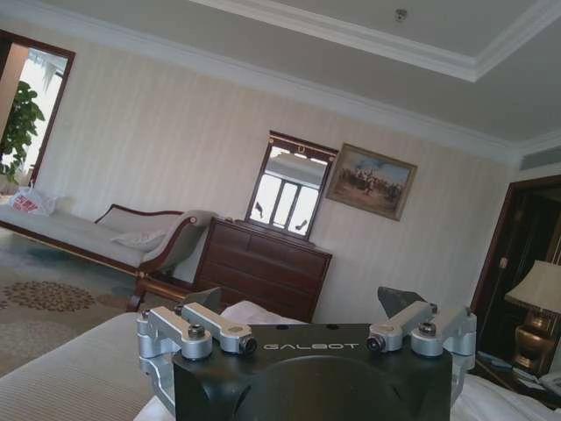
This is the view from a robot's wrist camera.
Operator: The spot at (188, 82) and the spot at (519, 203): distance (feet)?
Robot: They're about 11.8 feet apart.
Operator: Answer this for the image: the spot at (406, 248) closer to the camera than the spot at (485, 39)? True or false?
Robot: False
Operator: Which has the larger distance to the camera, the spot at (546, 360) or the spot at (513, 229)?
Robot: I think the spot at (513, 229).
